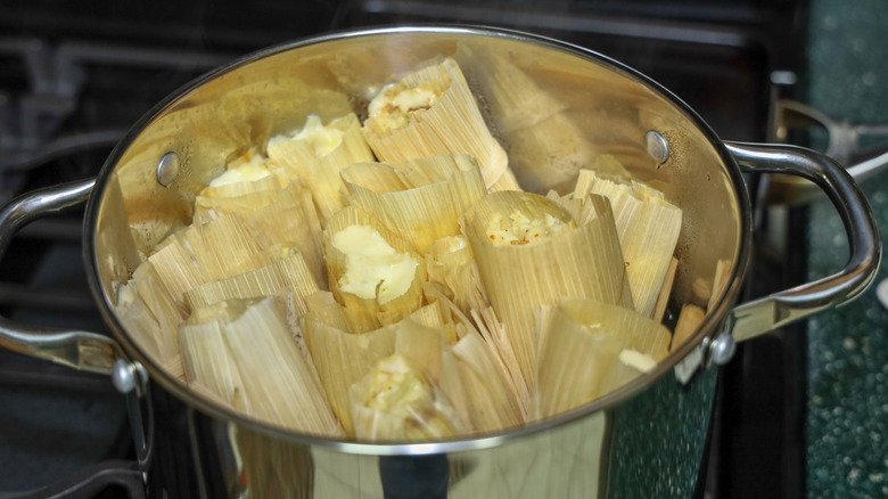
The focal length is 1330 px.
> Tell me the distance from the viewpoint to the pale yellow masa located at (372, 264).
~582 mm
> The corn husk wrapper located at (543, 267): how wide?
~62 mm
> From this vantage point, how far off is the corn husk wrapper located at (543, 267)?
~546 mm
